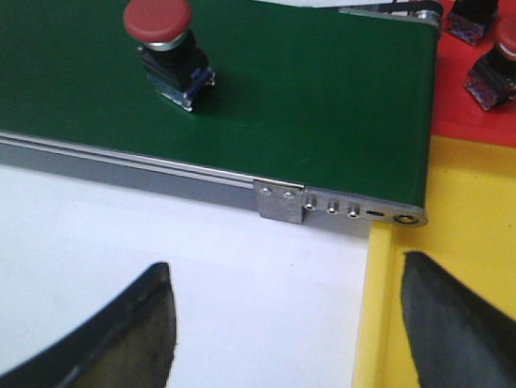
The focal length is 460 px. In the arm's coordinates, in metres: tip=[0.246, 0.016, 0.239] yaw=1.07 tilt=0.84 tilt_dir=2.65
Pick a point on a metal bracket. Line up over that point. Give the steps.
Metal bracket: at (279, 198)
Where the gripper would land: (297, 368)
Error right in the picture ≈ -0.010 m
Error up in the picture ≈ 0.102 m
Picture right, in the arm's axes = (cos(yaw), sin(yaw)) = (cos(1.07), sin(1.07)) = (0.480, 0.877)
Picture up, in the arm's axes = (-sin(yaw), cos(yaw)) = (-0.877, 0.480)
Move = error right × picture right + error up × picture up = -0.010 × (0.480, 0.877) + 0.102 × (-0.877, 0.480) = (-0.094, 0.040) m
New position = tip + move = (0.246, 0.016) + (-0.094, 0.040) = (0.152, 0.056) m
Distance to move = √((-0.094)² + 0.040²) = 0.102 m
Lined up to begin with (within 0.02 m)? 0.102 ≥ 0.02, so no
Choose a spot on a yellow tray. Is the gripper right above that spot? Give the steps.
Yellow tray: at (506, 228)
Where the gripper would land: (297, 368)
Error right in the picture ≈ 0.159 m
Error up in the picture ≈ 0.095 m
Picture right, in the arm's axes = (cos(yaw), sin(yaw)) = (cos(1.07), sin(1.07)) = (0.480, 0.877)
Picture up, in the arm's axes = (-sin(yaw), cos(yaw)) = (-0.877, 0.480)
Move = error right × picture right + error up × picture up = 0.159 × (0.480, 0.877) + 0.095 × (-0.877, 0.480) = (-0.007, 0.185) m
New position = tip + move = (0.246, 0.016) + (-0.007, 0.185) = (0.239, 0.201) m
Distance to move = √((-0.007)² + 0.185²) = 0.185 m
Lined up (within 0.02 m)? 0.185 ≥ 0.02, so no
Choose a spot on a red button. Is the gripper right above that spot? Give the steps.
Red button: at (158, 15)
Where the gripper would land: (297, 368)
Error right in the picture ≈ -0.074 m
Error up in the picture ≈ 0.172 m
Picture right, in the arm's axes = (cos(yaw), sin(yaw)) = (cos(1.07), sin(1.07)) = (0.480, 0.877)
Picture up, in the arm's axes = (-sin(yaw), cos(yaw)) = (-0.877, 0.480)
Move = error right × picture right + error up × picture up = -0.074 × (0.480, 0.877) + 0.172 × (-0.877, 0.480) = (-0.186, 0.018) m
New position = tip + move = (0.246, 0.016) + (-0.186, 0.018) = (0.060, 0.034) m
Distance to move = √((-0.186)² + 0.018²) = 0.187 m
Lined up (within 0.02 m)? 0.187 ≥ 0.02, so no
